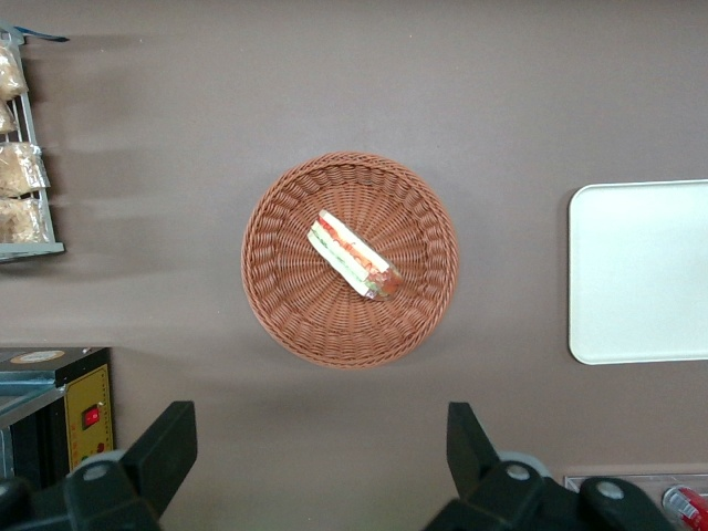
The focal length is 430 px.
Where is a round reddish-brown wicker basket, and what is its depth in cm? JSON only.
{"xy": [301, 299], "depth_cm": 62.9}
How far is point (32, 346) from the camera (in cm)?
64.8
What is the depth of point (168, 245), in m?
0.63
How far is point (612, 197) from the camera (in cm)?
62.2
